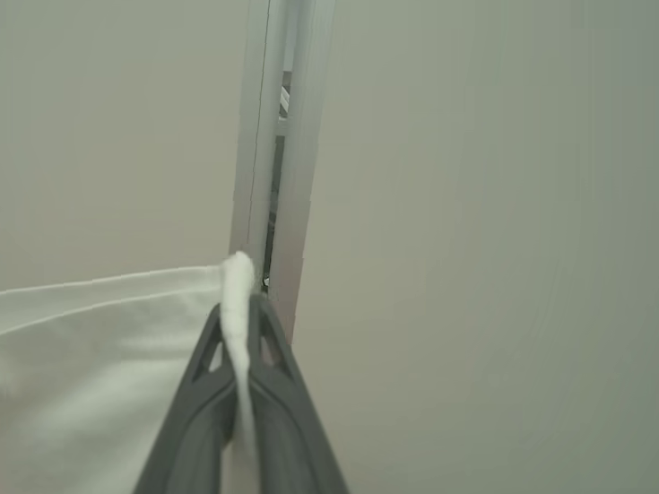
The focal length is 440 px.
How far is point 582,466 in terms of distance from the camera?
437mm

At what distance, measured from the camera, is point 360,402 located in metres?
0.467

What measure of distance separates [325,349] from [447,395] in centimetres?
12.3

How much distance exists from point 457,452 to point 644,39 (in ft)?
1.264

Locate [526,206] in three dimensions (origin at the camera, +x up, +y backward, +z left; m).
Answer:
(0.034, -0.430, -0.168)

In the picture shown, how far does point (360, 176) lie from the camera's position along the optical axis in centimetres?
43.8

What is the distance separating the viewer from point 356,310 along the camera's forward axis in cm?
45.9

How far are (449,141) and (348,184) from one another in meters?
0.095

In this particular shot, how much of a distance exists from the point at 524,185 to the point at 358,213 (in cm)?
14.1

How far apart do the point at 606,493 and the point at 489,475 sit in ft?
0.317

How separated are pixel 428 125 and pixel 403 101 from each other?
31 mm

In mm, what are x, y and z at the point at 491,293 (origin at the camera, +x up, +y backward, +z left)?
(-44, -440, -144)

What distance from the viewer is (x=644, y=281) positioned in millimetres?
421

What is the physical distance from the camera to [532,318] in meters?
0.436

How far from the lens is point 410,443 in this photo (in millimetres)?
462

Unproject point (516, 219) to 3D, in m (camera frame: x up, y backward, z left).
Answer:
(0.023, -0.432, -0.161)

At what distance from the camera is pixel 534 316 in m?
0.436

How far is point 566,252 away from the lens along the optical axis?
42.8cm
